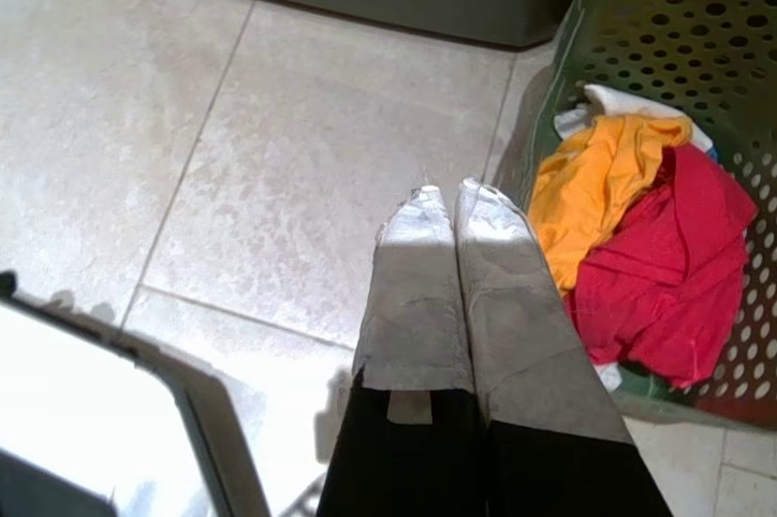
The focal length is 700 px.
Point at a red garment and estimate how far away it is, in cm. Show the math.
Position in the image: (661, 278)
Endpoints: (632, 359), (708, 158)
Span in pixels = sqrt((708 - 632)**2 + (359 - 158)**2) = 215 px
Physical span ~ 21.0 cm
Distance = focal length * physical span / span in pixels = 700 * 21.0 / 215 = 68.4 cm
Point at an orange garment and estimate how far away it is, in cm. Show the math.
Position in the image: (599, 171)
Endpoints: (555, 152), (626, 208)
Span in pixels = sqrt((626 - 555)**2 + (208 - 152)**2) = 90 px
Physical span ~ 9.4 cm
Distance = focal length * physical span / span in pixels = 700 * 9.4 / 90 = 73.1 cm
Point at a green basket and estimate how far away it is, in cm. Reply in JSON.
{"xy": [737, 34], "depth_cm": 65.3}
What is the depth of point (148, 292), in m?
0.76
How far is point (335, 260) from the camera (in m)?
0.79
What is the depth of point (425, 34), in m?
0.88
